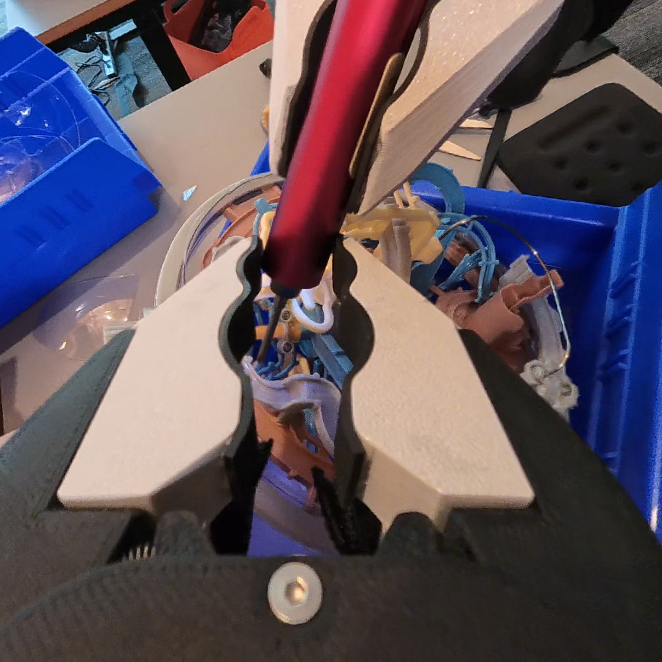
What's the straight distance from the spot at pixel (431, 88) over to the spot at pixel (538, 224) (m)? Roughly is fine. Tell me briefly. Just about 0.20 meters.
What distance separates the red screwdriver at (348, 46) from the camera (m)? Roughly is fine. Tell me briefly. I'd say 0.10 meters.
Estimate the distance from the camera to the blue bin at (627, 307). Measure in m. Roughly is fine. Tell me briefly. The blue bin at (627, 307) sits about 0.22 meters away.
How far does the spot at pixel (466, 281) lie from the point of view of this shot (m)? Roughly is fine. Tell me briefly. I'd estimate 0.26 meters.
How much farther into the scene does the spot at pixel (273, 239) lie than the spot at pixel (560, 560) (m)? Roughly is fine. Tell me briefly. About 0.06 meters.
